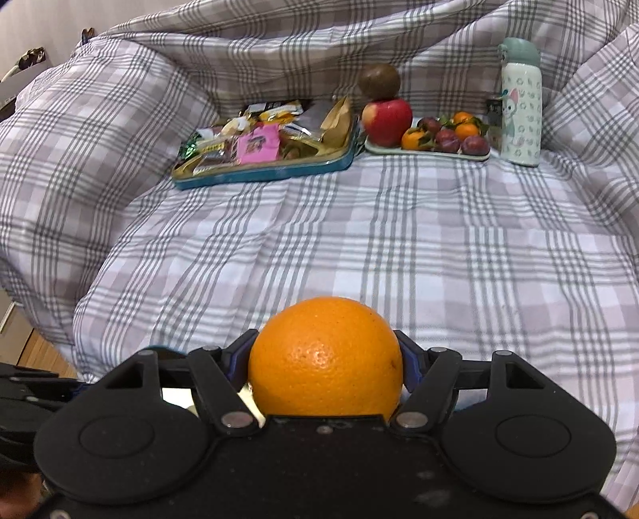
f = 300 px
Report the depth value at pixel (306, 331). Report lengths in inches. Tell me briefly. The estimated depth of pixel (306, 331) from the camera is 4.0 in.
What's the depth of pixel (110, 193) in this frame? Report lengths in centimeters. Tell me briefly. Pixel (110, 193) sits 37.9 cm from the camera.
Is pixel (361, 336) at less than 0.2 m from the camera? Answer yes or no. yes
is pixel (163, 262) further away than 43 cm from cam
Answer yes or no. no
